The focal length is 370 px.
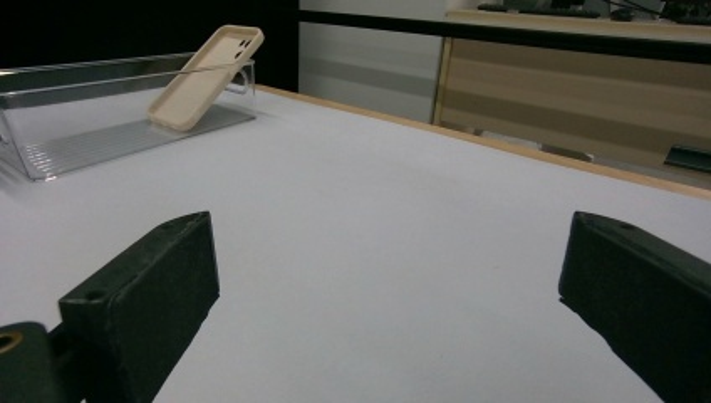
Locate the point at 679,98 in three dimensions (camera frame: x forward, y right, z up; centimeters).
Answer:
(111.2, 99.8, 31.6)

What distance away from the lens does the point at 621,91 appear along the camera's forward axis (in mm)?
1190

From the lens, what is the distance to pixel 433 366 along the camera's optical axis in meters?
0.170

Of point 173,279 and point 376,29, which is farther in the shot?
point 376,29

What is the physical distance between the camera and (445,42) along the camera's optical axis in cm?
143.1

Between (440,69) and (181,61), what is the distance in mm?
1225

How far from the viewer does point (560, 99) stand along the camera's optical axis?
1303mm

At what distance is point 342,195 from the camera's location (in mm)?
313

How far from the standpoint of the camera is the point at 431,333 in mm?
188

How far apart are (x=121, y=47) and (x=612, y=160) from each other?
162.1cm

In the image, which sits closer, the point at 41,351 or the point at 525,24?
the point at 41,351

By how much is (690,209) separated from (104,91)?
1.761 ft

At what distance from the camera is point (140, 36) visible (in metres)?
1.037

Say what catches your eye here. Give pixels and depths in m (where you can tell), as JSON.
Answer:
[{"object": "long clear plastic tray", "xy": [79, 140]}, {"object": "beige phone case", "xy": [203, 76], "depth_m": 0.414}]

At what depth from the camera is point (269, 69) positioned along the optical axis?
1.473 metres

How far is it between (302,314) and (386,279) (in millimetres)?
56

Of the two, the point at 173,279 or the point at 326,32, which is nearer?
the point at 173,279

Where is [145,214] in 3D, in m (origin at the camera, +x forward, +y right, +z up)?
(0.272, -0.157, -0.010)
